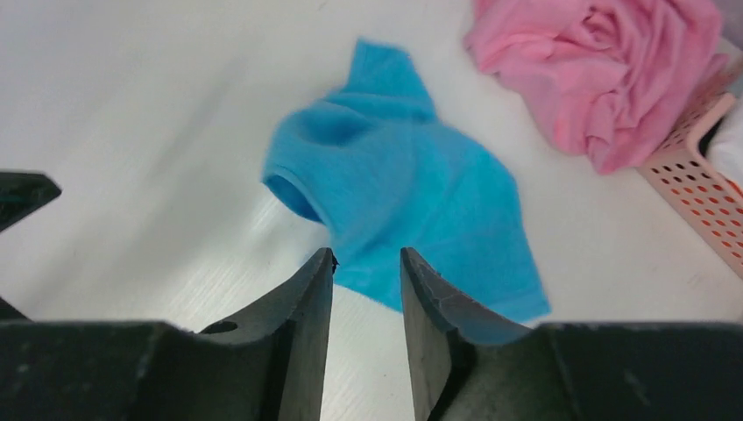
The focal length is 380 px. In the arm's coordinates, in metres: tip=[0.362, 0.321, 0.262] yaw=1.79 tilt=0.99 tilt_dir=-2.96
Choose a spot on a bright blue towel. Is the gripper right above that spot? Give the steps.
Bright blue towel: pixel (403, 193)
Spot straight below the gripper: (356, 253)
Error right in the picture ≈ 0.048 m
Error up in the picture ≈ 0.061 m
Picture right, in the arm's axes = (cos(yaw), sin(yaw)) = (cos(1.79), sin(1.79)) = (-0.217, 0.976)
Picture up, in the arm's axes = (-sin(yaw), cos(yaw)) = (-0.976, -0.217)
Move = error right * picture right + error up * picture up = 0.048 * (-0.217, 0.976) + 0.061 * (-0.976, -0.217) = (-0.070, 0.034) m
Target = tip + move = (0.362, 0.321) + (-0.070, 0.034) = (0.292, 0.355) m
Length of the move = sqrt((-0.070)^2 + 0.034^2) = 0.078 m
Lined up (within 0.02 m)? 0.078 >= 0.02, so no
